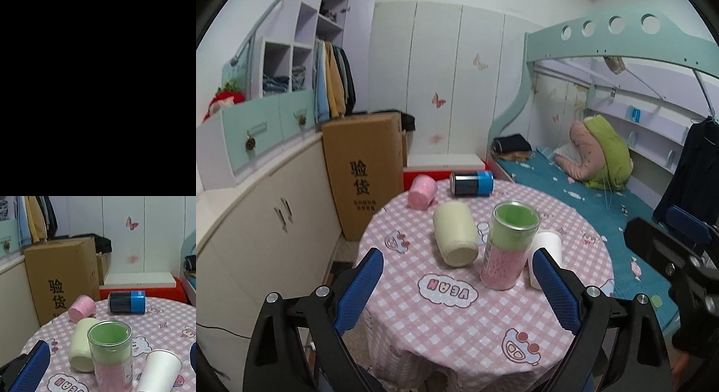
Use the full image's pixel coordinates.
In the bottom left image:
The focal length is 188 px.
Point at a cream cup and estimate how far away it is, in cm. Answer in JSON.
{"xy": [82, 349], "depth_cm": 34.8}
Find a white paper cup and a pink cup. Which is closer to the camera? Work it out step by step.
White paper cup: at (158, 378), depth: about 28.0 cm
Pink cup: at (82, 308), depth: about 53.4 cm
Comparison: 28.0 < 53.4
Closer: white paper cup
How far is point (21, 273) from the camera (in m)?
1.163
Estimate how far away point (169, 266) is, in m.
1.868
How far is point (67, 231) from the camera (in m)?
1.728
